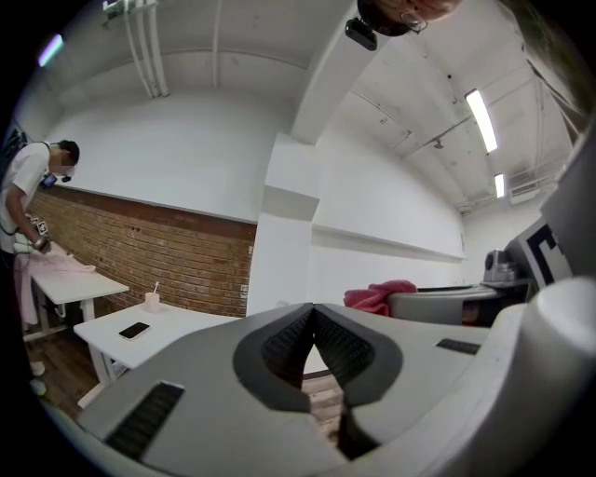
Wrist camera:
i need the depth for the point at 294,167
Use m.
Looks like 0.957m.
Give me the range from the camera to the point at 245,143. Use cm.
Somewhere near 106.4cm.
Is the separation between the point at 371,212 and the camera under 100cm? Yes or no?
No
